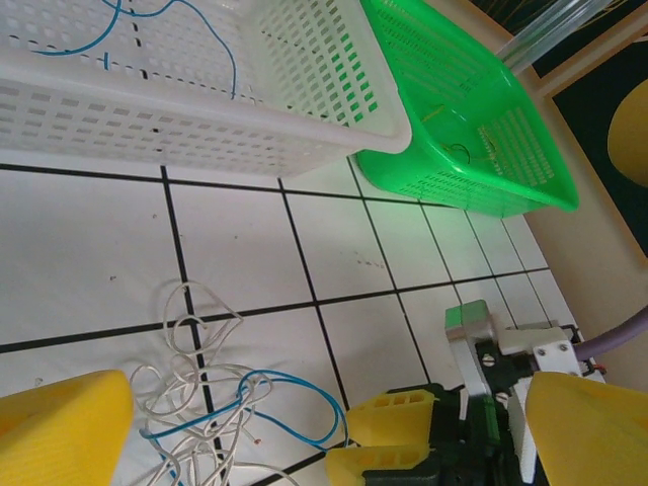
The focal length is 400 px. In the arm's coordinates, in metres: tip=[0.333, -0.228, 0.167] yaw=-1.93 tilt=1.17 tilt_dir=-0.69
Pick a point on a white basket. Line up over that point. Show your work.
White basket: at (316, 100)
Where the gripper would land: (132, 454)
Gap right in the picture ≈ 0.067 m
Gap up in the picture ≈ 0.273 m
Picture right, in the arm's axes = (cos(yaw), sin(yaw)) = (cos(-1.93), sin(-1.93)) = (-0.352, -0.936)
Picture up, in the arm's axes = (-sin(yaw), cos(yaw)) = (0.936, -0.352)
Move = gap right · picture right + gap up · picture up = 0.067 · (-0.352, -0.936) + 0.273 · (0.936, -0.352) = (0.232, -0.159) m
Target = tip + move = (0.333, -0.228) + (0.232, -0.159) = (0.565, -0.387) m
Length of the move = √(0.232² + (-0.159)²) = 0.281 m
Lined up already (within 0.02 m)? 0.281 ≥ 0.02, so no
